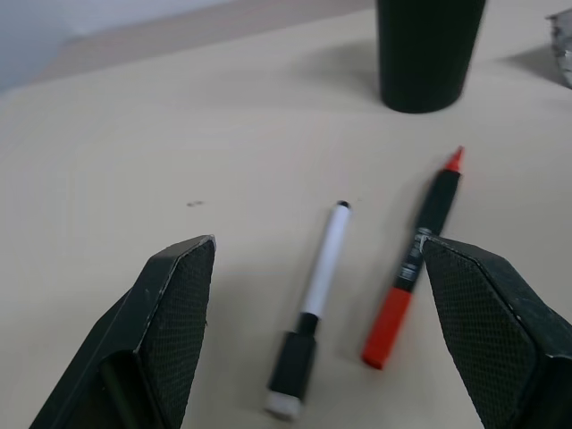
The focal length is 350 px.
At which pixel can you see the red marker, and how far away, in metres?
(413,259), 0.158 metres

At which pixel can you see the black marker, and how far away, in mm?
[315, 305], 150 mm

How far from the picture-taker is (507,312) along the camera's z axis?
6.5 centimetres

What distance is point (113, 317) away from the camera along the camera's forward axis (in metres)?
0.07

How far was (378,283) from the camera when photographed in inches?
6.22

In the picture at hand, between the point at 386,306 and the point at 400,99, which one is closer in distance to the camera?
the point at 386,306

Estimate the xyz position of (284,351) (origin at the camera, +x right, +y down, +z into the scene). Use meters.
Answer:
(0.000, 0.052, 0.137)

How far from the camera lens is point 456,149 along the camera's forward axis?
209 millimetres

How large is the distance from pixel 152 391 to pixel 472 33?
250mm

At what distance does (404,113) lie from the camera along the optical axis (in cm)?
25.3

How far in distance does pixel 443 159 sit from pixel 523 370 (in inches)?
6.44

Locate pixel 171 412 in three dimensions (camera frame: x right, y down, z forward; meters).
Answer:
(-0.022, 0.037, 0.067)

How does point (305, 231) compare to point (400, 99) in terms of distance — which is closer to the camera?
point (305, 231)

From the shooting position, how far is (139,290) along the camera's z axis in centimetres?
6.9

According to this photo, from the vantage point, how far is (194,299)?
0.08m

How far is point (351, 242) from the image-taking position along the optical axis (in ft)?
0.57

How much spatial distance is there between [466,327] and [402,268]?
0.256 feet

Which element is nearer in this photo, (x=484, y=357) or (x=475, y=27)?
(x=484, y=357)

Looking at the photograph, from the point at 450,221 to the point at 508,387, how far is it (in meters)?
0.12
